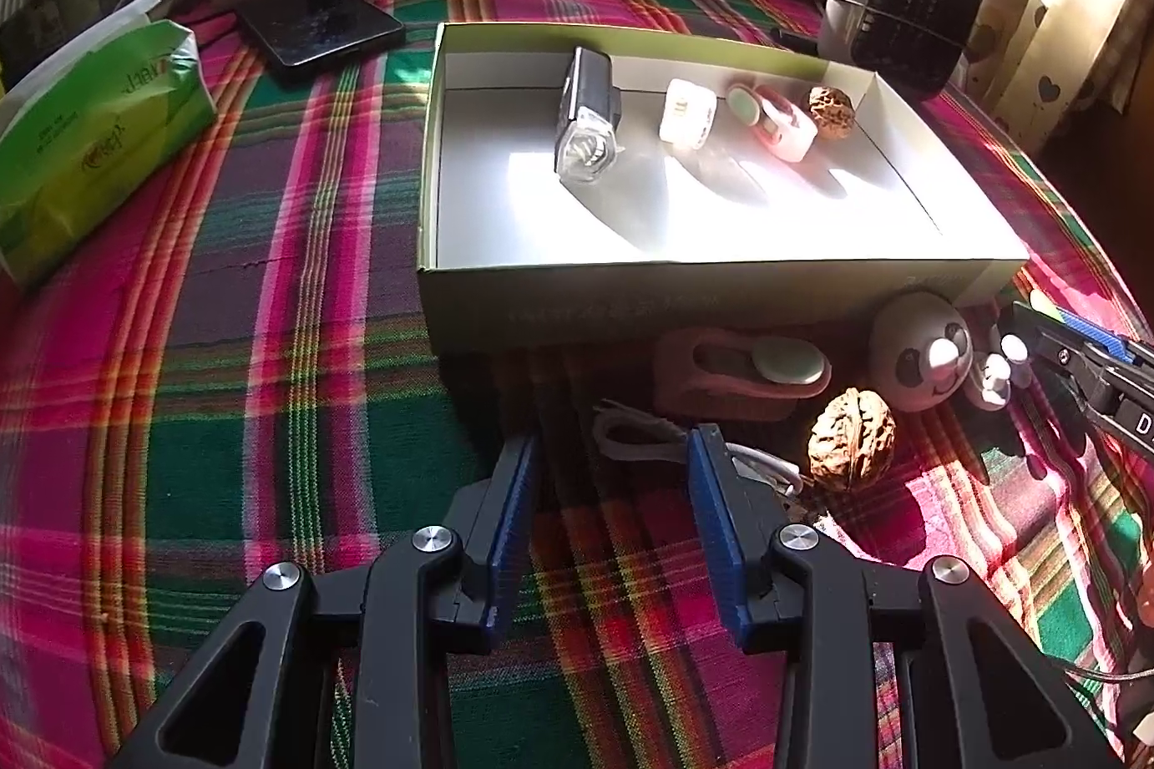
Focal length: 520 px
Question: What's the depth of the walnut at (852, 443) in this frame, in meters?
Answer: Roughly 0.125 m

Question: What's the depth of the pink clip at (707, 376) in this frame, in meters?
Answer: Roughly 0.129 m

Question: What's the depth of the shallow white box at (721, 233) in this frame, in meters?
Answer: Roughly 0.191 m

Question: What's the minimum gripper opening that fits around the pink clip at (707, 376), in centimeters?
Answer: Roughly 2.4 cm

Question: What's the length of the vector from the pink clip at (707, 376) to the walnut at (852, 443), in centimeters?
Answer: Roughly 4.5 cm

